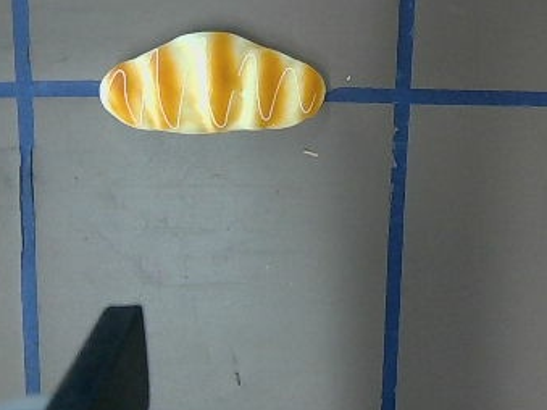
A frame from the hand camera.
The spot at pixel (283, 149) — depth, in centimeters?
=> 48 cm
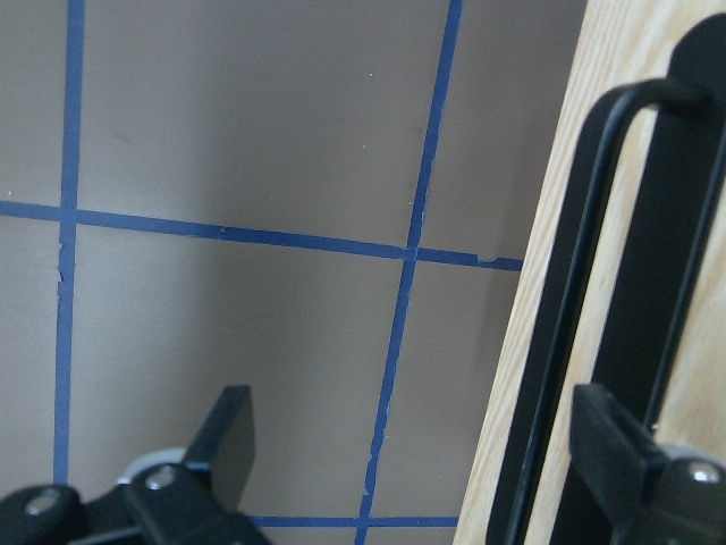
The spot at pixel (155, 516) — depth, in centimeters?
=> 9 cm
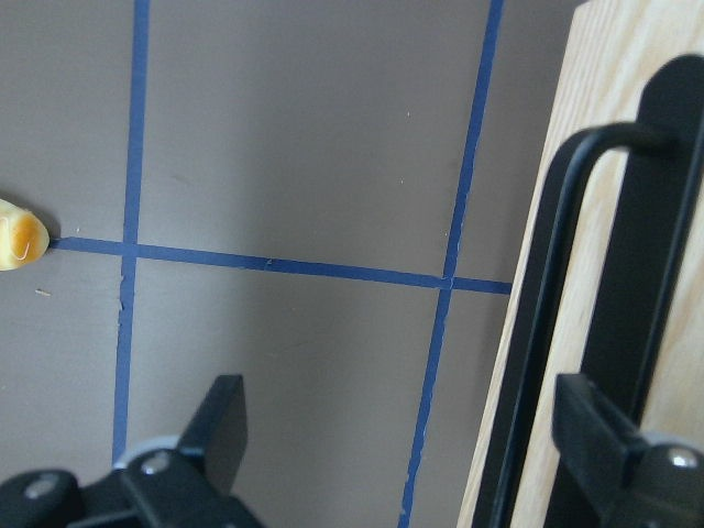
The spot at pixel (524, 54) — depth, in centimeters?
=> 37 cm
